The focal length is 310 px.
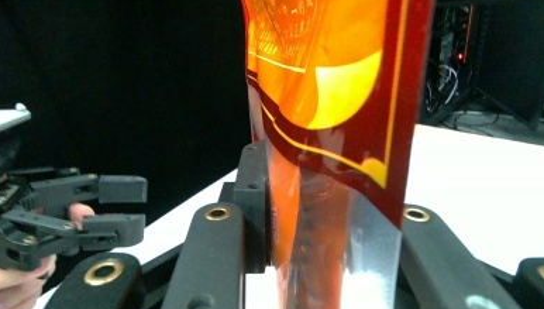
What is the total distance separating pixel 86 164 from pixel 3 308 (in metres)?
0.90

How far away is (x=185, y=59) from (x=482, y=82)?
1585mm

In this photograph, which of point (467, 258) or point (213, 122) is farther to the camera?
point (213, 122)

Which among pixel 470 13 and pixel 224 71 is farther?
pixel 470 13

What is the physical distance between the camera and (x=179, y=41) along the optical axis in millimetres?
1130

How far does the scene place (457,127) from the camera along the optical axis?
1.65 metres

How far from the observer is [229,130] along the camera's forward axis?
1378 mm

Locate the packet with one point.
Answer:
(327, 92)

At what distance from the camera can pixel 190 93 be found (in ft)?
3.99

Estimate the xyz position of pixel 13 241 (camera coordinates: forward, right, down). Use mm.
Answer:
(180, -153, 52)

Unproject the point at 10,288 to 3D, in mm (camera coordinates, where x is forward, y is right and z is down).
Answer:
(232, -200, 102)

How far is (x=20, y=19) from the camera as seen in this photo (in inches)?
32.30

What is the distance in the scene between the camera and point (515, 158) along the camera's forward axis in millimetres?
361

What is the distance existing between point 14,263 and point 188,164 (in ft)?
3.70

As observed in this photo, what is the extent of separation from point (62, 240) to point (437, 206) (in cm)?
33.1

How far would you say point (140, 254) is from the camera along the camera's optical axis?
34.5 cm

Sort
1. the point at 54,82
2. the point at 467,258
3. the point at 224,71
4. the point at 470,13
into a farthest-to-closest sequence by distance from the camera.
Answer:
the point at 470,13 → the point at 224,71 → the point at 54,82 → the point at 467,258

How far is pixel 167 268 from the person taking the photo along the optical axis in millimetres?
70
